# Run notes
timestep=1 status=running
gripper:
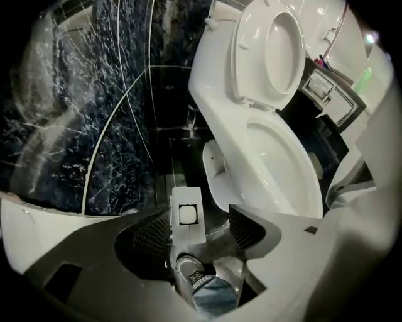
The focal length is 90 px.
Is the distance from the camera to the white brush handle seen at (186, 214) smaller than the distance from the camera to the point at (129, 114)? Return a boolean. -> True
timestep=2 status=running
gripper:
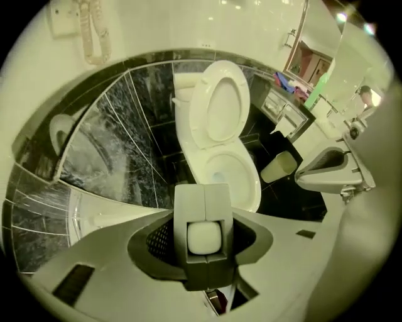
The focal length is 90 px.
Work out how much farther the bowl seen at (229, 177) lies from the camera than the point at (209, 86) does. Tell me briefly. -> Approximately 14.9 inches.
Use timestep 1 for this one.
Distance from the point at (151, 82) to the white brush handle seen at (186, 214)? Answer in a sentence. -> They're about 22.9 inches apart.
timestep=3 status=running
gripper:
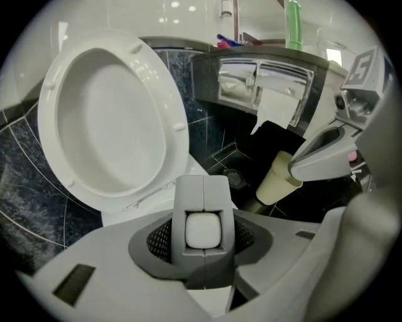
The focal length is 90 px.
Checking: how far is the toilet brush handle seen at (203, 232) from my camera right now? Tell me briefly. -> Roughly 2.6 inches from the viewpoint.
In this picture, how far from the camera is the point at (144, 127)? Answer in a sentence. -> It's about 7.9 inches away.
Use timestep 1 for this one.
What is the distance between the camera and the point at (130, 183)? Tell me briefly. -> Close to 6.9 inches.
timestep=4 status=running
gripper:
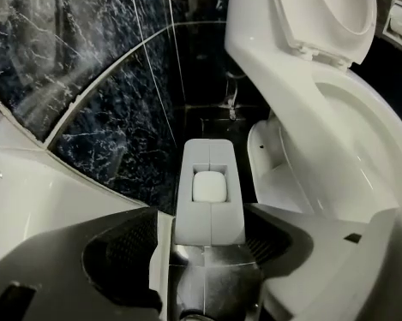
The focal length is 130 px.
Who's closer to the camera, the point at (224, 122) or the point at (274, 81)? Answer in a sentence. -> It looks like the point at (274, 81) is nearer.
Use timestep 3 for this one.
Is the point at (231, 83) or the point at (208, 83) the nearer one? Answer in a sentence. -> The closer one is the point at (231, 83).
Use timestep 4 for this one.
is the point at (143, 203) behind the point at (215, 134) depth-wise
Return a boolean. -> False
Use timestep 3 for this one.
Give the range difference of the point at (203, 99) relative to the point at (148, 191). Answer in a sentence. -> Depth difference is 7.7 inches.
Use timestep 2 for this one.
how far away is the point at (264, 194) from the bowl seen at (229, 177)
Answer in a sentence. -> The distance is about 20.5 inches.
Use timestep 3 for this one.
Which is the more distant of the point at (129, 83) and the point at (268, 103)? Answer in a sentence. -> The point at (268, 103), it's more distant.
